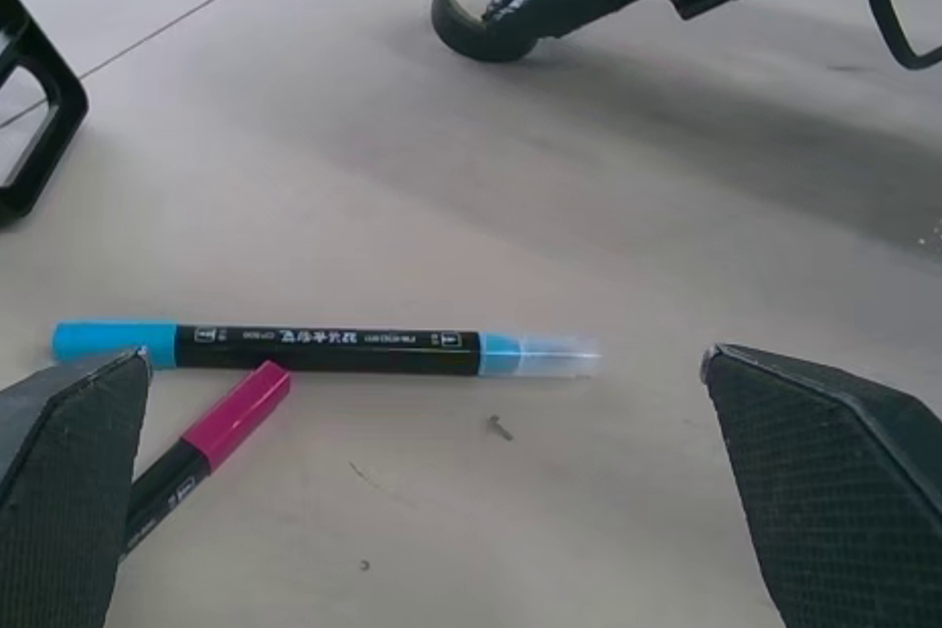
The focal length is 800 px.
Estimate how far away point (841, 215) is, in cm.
27.4
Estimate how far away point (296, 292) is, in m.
0.235
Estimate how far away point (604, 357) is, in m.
0.222
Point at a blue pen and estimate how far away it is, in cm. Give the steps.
Position in the image: (327, 345)
Edges: (51, 343), (596, 354)
Apparent size = √((596 − 51)² + (354 − 343)²) = 545 px
Actual size ≈ 14.6 cm
Distance from the camera = focal length × actual size ÷ apparent size = 800 × 14.6 ÷ 545 = 21.4 cm
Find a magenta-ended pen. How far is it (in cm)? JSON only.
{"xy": [215, 436], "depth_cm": 18.9}
